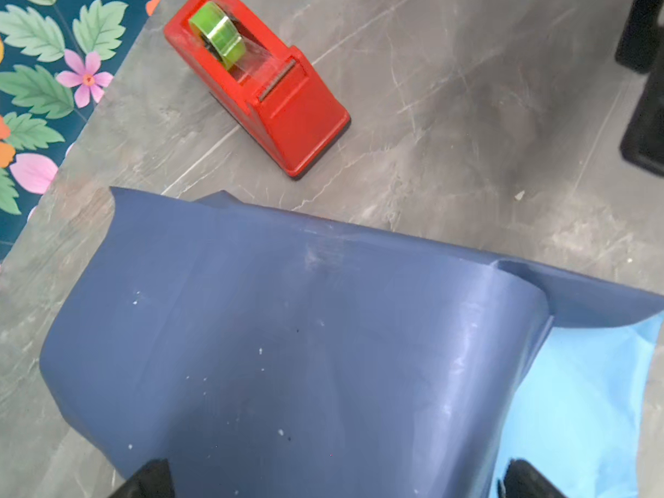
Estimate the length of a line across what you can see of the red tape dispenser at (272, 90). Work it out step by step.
True span ~ 15.8 cm
Opposite edges: (188, 0), (326, 147)
Span in pixels = sqrt((326 - 188)**2 + (147 - 0)**2) = 202 px
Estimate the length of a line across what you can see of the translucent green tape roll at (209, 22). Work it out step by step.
True span ~ 4.4 cm
Opposite edges: (198, 9), (240, 58)
Span in pixels = sqrt((240 - 198)**2 + (58 - 9)**2) = 65 px
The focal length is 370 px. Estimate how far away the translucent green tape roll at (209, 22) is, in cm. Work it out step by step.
Distance = focal length * true span / span in pixels = 370 * 4.4 / 65 = 25.0 cm
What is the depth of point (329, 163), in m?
0.273
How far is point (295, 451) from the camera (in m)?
0.133
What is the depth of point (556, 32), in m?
0.236
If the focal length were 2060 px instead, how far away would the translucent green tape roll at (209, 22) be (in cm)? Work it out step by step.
Distance = focal length * true span / span in pixels = 2060 * 4.4 / 65 = 139.4 cm
